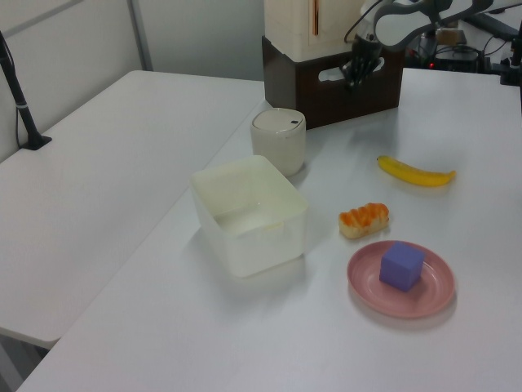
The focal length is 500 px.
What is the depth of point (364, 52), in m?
1.260
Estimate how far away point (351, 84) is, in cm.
137.1
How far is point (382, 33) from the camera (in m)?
1.081
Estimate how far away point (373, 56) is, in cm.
127.1
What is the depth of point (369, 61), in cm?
131.0
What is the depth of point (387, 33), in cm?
107.3
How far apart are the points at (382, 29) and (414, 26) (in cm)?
7.0
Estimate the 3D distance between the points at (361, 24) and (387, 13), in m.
0.151
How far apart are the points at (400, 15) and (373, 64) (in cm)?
30.3
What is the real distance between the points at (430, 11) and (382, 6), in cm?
16.9
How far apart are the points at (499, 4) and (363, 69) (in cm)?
42.6
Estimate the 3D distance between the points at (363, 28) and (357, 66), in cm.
12.1
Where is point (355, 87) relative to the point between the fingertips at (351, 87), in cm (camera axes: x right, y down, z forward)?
0.8, 0.2, -0.7
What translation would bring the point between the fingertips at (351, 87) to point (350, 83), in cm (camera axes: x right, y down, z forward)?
-0.9, -0.6, -2.3
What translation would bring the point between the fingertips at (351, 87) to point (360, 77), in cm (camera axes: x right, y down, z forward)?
1.8, -1.9, -3.8
